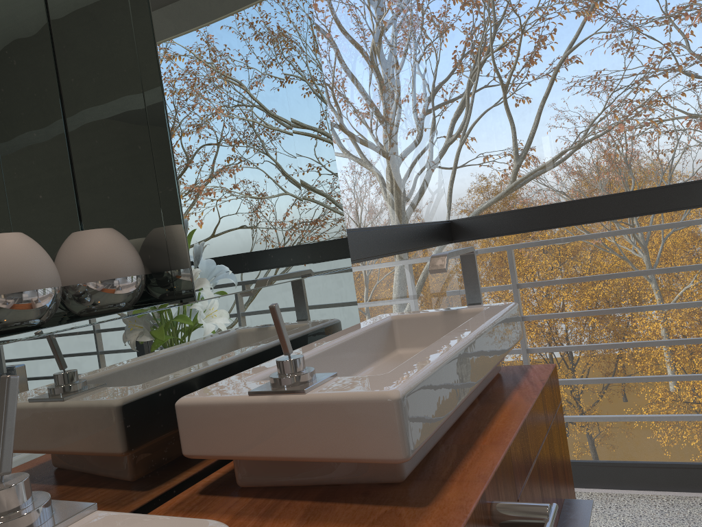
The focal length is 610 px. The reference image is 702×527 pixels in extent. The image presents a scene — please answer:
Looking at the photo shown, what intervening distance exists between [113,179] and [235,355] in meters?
0.37

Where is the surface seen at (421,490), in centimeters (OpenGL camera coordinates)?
(9, -30, -79)

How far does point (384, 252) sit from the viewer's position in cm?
181

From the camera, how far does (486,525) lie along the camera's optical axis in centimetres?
75

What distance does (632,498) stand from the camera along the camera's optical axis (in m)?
2.16

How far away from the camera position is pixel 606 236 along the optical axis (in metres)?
5.92

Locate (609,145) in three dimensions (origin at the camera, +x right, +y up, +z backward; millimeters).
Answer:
(7289, 3159, -17122)

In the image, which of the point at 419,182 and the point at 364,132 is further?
the point at 419,182

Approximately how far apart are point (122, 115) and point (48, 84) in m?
0.16

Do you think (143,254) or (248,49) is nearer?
(143,254)

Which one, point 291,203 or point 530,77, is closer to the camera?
point 291,203

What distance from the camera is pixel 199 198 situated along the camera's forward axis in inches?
40.6

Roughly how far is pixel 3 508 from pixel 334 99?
1076 cm

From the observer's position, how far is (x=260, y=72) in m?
1.26

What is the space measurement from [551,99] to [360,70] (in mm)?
1499

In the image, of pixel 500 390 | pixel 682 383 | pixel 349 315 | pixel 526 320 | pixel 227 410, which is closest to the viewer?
pixel 227 410

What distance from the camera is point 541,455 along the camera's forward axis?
1096 mm

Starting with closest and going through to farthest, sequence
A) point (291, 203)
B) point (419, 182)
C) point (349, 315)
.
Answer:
point (291, 203) < point (349, 315) < point (419, 182)

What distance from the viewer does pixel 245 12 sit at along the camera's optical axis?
123cm

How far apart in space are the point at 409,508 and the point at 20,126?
857 millimetres

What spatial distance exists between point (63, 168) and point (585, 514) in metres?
1.16

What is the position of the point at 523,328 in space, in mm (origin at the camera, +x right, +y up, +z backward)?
(1884, -774, -6644)

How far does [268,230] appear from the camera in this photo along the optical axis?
1.21m
